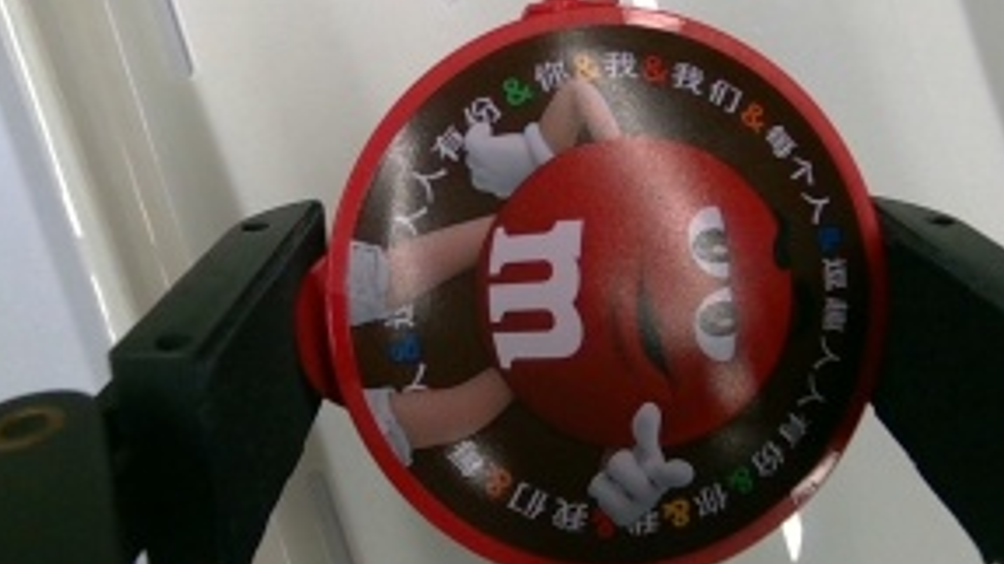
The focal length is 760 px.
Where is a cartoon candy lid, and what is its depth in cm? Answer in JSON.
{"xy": [603, 289], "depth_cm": 7.2}
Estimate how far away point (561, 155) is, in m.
0.073
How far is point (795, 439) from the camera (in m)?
0.075
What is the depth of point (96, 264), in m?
0.112
